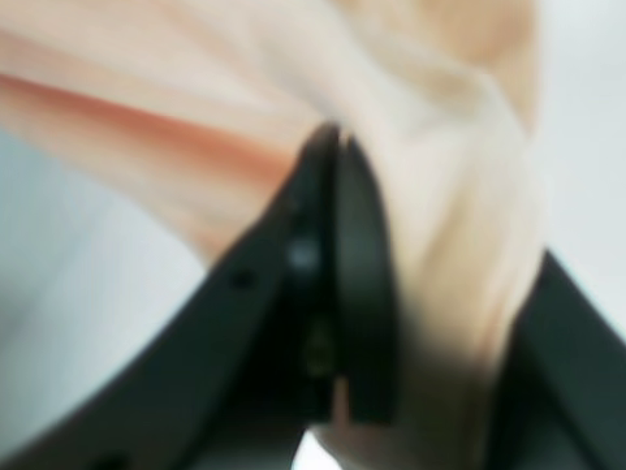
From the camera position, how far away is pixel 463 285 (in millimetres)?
88

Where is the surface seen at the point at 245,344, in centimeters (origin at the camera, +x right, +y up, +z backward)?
(-0.7, -1.2, -7.8)

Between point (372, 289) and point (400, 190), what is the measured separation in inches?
0.61

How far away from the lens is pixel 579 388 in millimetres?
68

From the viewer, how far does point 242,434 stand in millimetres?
78

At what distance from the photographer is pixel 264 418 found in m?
0.085

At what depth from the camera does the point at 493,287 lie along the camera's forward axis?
8.6cm

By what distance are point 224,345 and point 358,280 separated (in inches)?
0.84

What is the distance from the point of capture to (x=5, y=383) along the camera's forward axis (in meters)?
0.289

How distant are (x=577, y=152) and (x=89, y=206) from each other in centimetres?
18.2

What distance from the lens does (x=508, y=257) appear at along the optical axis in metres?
0.087

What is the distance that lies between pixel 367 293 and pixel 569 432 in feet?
0.110

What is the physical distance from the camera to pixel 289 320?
0.300 feet

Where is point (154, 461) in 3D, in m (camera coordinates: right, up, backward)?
(-0.013, -0.019, -0.063)

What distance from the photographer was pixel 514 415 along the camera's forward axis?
8.1 centimetres

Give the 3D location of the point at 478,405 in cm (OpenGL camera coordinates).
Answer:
(2.1, -2.2, -9.0)
